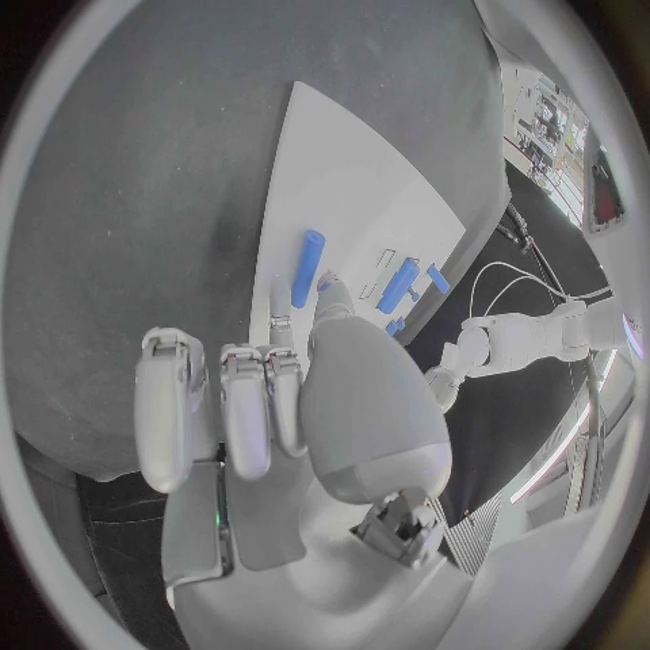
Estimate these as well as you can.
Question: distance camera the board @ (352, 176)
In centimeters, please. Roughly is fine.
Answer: ~11 cm

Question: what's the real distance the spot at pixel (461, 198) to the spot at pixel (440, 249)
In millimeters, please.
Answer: ~84 mm

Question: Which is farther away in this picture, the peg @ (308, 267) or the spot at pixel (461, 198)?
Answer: the spot at pixel (461, 198)

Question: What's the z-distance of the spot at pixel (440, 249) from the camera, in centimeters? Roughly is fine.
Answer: ~27 cm

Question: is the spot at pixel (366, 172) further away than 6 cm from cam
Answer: yes

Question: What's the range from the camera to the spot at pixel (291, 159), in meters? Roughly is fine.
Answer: ~0.09 m

